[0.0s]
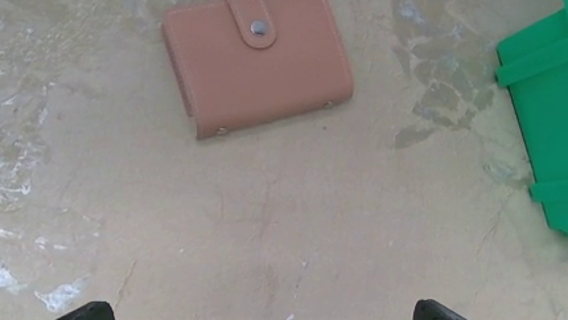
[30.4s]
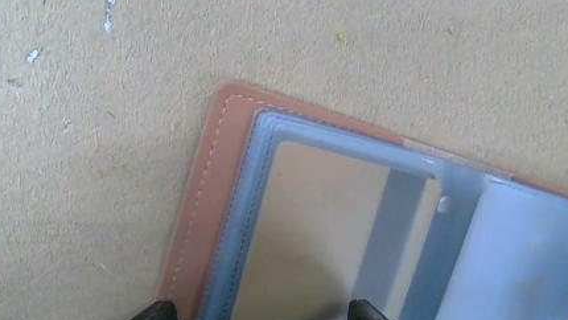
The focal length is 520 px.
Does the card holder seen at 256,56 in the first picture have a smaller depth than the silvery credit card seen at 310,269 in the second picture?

No.

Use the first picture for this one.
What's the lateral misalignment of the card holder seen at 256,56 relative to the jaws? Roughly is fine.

Left: 0.01 m.

